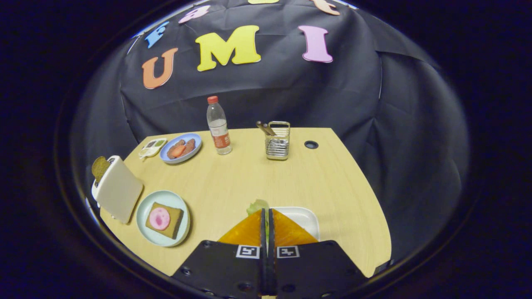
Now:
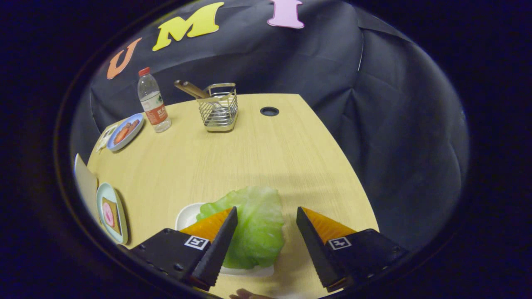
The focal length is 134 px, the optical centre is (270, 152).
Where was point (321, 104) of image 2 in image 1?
[348, 133]
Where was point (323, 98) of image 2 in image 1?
[349, 128]
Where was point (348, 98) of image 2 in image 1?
[370, 127]
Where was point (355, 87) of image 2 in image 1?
[376, 116]
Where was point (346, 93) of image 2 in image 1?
[368, 122]
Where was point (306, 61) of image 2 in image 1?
[336, 95]
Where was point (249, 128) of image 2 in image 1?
[299, 159]
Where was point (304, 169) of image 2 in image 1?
[339, 187]
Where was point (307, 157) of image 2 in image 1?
[340, 179]
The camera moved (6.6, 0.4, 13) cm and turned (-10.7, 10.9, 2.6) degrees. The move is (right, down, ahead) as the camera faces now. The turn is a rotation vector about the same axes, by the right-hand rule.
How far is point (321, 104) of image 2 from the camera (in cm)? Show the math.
Match in image 1: (348, 133)
Lens distortion: too large to triangulate
Depth by eye ≈ 68.2 cm
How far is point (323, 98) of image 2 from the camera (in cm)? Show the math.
Match in image 1: (349, 128)
Lens distortion: too large to triangulate
Depth by eye ≈ 65.4 cm
